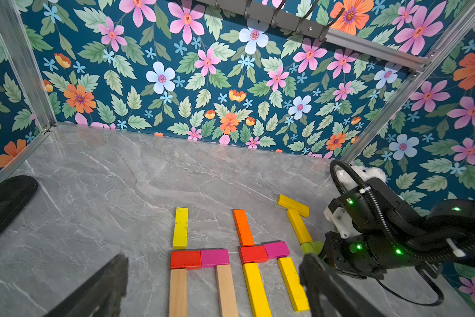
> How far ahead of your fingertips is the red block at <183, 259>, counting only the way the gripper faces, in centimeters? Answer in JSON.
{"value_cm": 17.2}
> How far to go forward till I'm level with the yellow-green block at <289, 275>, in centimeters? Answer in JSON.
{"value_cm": 17.6}
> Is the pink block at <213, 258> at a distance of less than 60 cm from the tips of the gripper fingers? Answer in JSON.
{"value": true}
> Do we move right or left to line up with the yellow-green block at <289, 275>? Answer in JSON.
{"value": "right"}
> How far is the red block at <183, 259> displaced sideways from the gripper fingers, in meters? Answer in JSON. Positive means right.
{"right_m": -0.069}
